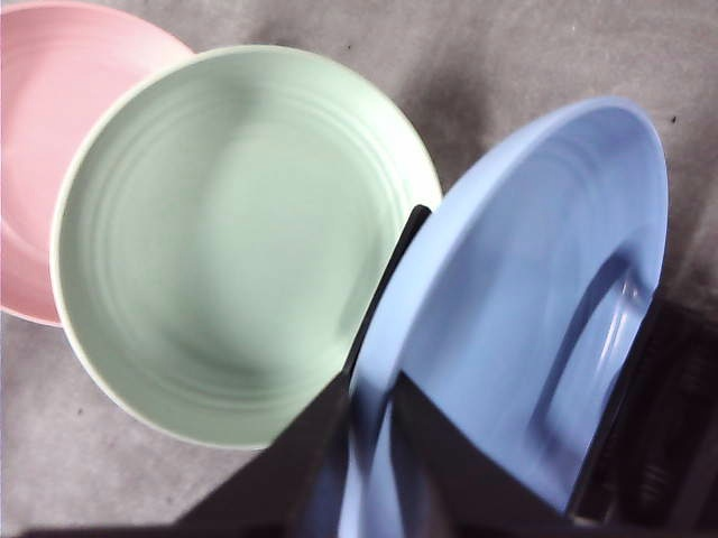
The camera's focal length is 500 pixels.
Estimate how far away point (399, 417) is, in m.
0.10
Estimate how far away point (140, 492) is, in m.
0.36
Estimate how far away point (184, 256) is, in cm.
25.5
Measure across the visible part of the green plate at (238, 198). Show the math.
Actual size ≈ 18.9 cm
Opposite edges: (122, 407), (327, 59)
Size in pixels = √((327 - 122)² + (407 - 59)²) = 404 px
